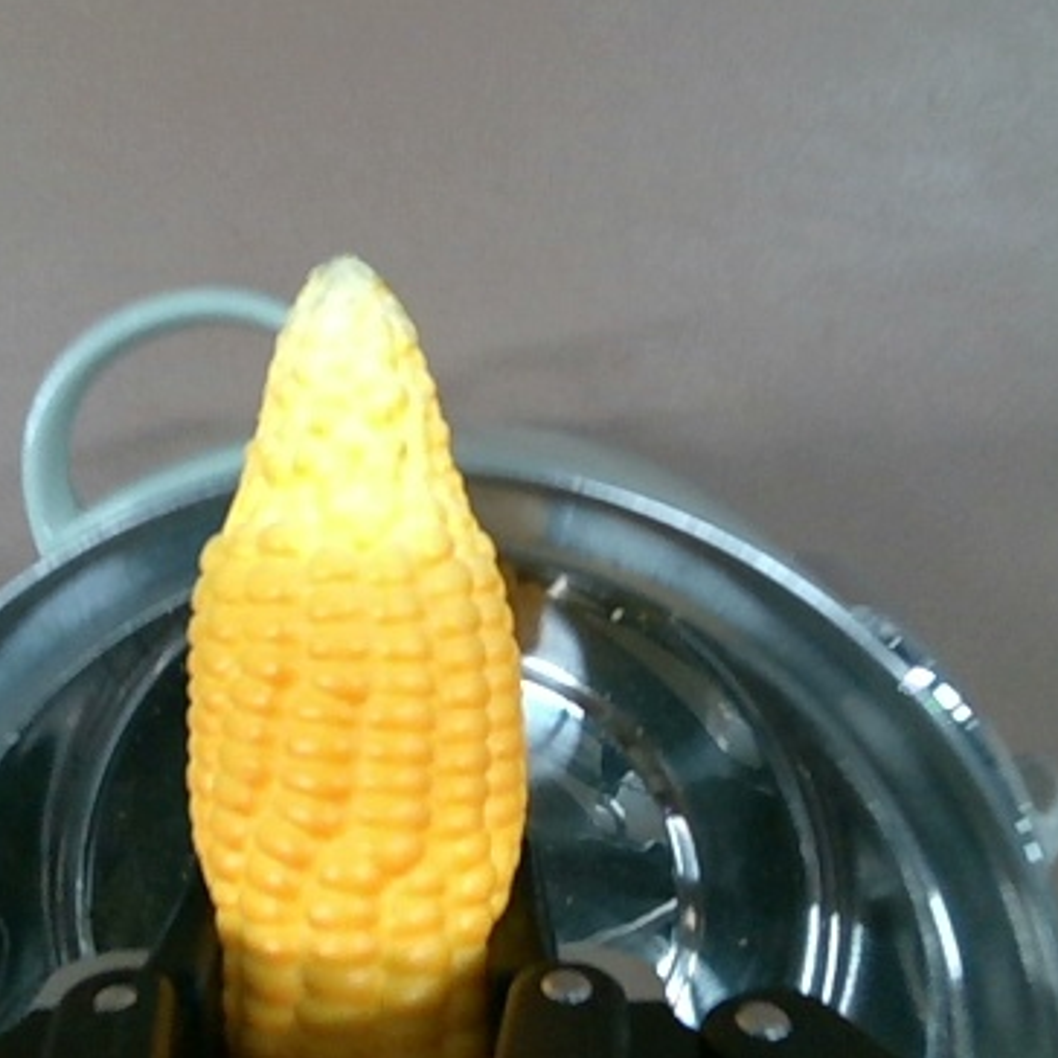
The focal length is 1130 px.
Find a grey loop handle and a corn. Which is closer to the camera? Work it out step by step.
Grey loop handle: at (62, 518), depth ≈ 21.3 cm
Corn: at (358, 789), depth ≈ 12.3 cm
Comparison: 12.3 < 21.3
Answer: corn
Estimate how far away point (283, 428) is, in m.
0.129
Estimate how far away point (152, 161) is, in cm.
32.3
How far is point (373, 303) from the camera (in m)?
0.131
